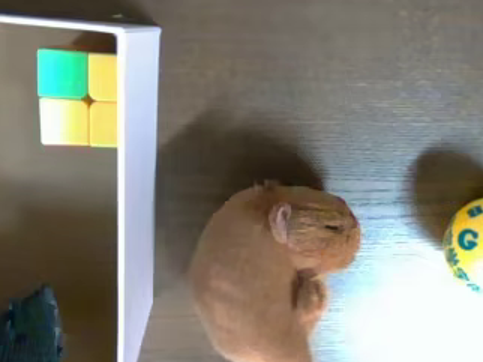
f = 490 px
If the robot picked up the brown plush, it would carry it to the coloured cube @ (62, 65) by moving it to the left in the frame.
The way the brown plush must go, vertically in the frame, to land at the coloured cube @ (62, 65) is up.
